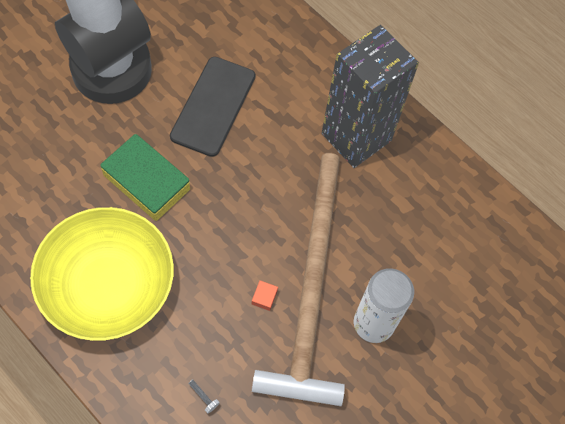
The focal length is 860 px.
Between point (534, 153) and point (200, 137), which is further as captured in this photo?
point (534, 153)

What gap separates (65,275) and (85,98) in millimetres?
268

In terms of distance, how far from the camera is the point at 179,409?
1.04 m

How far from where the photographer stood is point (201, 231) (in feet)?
3.72

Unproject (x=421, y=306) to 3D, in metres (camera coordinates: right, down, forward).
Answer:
(0.179, 0.122, 1.108)

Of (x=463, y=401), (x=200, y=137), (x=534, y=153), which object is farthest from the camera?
(x=534, y=153)

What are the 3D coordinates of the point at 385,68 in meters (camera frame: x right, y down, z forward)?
(0.123, -0.171, 1.022)

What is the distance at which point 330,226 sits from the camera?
44.51 inches

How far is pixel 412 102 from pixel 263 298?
37.0cm

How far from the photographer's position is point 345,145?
3.813ft

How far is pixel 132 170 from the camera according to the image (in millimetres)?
1131

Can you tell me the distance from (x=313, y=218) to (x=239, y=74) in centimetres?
24.8

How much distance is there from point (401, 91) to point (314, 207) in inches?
7.54

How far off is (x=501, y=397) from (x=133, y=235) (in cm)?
50.6

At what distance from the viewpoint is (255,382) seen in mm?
1030

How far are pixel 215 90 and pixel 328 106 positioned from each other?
0.589 ft

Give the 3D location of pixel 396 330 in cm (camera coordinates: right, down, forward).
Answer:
(14.5, 15.0, 109.4)

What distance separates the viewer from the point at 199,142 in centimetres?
118.0

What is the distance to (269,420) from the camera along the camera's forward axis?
3.406ft

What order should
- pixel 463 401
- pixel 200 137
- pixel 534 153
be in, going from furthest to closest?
pixel 534 153, pixel 200 137, pixel 463 401

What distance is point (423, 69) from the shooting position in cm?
223.0

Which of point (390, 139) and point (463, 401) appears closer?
point (463, 401)
